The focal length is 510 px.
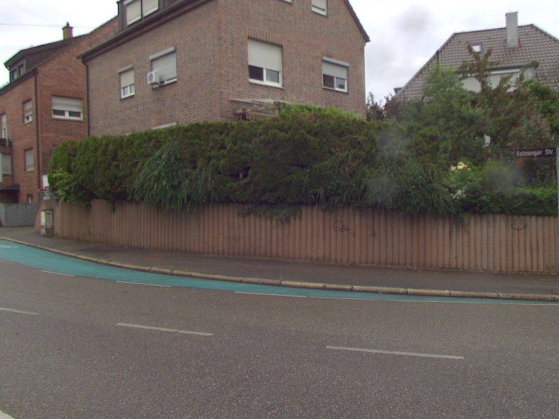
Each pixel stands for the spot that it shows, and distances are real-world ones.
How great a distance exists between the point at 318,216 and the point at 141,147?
6205 mm

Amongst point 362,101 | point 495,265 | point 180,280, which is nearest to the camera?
point 180,280

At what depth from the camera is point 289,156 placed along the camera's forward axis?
47.0 feet

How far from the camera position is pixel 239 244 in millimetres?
15547

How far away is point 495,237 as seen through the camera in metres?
14.1

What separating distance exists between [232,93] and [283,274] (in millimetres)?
8243

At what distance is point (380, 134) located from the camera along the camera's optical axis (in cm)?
1409

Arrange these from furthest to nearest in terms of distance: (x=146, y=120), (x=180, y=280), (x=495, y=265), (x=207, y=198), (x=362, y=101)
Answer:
(x=362, y=101) > (x=146, y=120) > (x=207, y=198) > (x=495, y=265) > (x=180, y=280)

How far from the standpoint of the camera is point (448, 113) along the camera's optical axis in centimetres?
1634

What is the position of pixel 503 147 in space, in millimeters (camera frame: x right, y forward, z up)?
(10443, 23748, 2790)

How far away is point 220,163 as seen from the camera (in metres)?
15.2

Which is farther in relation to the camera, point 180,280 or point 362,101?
point 362,101

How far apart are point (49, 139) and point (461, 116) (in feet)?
77.4

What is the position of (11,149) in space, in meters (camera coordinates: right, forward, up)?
(-17.41, 33.59, 3.78)

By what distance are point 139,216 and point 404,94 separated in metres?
17.9

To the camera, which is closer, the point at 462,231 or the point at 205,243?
the point at 462,231

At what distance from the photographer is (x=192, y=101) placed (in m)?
19.3

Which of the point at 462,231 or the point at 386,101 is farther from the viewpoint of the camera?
the point at 386,101

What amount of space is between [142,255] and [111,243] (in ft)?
9.00

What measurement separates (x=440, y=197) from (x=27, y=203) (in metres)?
26.7

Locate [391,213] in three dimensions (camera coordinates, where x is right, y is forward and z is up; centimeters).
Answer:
(310, 1422, -12)

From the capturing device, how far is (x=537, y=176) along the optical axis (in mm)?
22267

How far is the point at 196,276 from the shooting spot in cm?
1223
